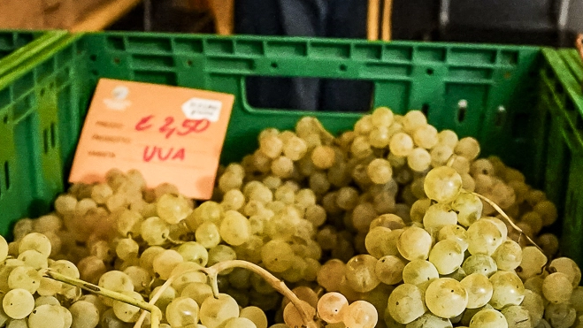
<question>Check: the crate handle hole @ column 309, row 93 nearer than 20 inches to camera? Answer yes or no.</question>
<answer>No</answer>
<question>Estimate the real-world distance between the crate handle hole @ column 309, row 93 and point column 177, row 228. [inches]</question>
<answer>16.4 inches</answer>
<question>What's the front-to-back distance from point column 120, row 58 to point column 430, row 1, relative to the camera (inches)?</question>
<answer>16.1 inches</answer>
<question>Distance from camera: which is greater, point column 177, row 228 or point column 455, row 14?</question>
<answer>Point column 455, row 14</answer>
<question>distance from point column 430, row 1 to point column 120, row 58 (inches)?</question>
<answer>20.2 inches</answer>
